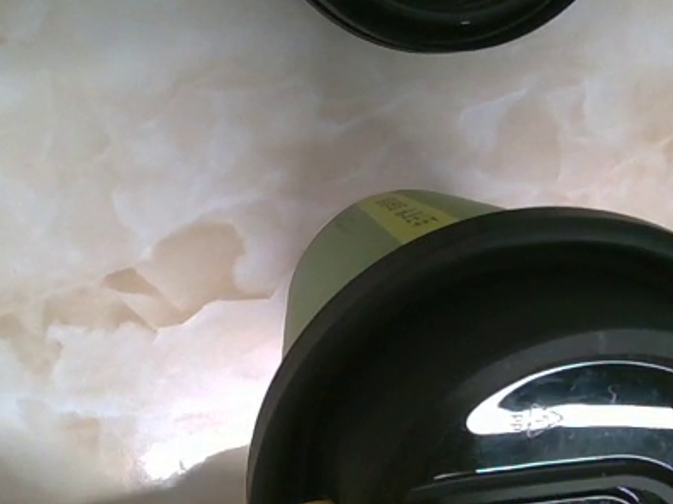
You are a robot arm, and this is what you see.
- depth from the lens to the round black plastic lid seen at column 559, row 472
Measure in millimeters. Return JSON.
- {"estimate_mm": 86}
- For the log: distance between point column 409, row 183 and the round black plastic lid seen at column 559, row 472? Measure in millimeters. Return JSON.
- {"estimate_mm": 121}
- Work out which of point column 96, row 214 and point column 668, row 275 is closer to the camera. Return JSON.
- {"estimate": "point column 668, row 275"}
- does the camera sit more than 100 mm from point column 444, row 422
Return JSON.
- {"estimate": false}
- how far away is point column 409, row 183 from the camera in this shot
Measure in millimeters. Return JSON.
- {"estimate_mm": 196}
